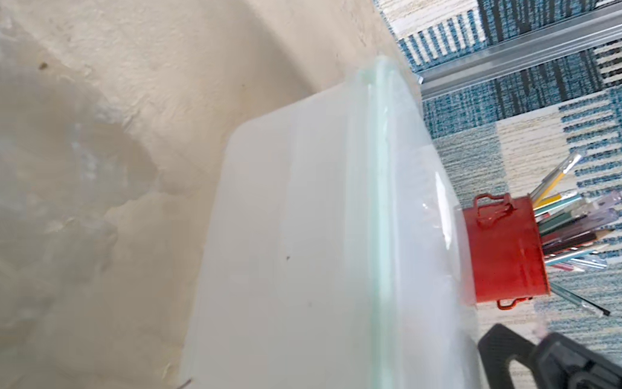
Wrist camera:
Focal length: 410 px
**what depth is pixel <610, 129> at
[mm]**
I'd estimate 486 millimeters.

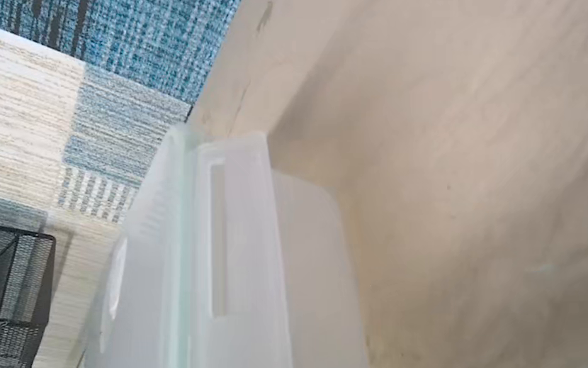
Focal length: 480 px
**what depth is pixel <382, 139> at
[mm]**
I'd estimate 190 millimeters.

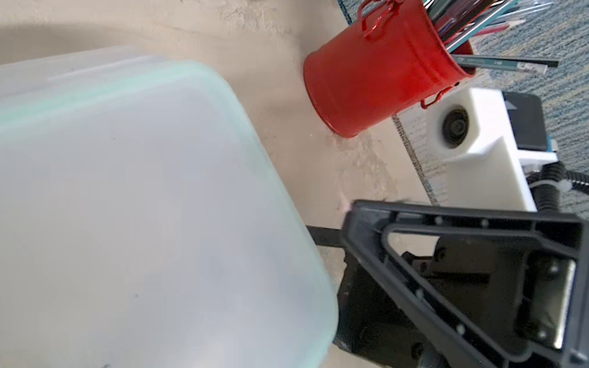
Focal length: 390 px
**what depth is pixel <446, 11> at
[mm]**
I'd estimate 309 millimeters.

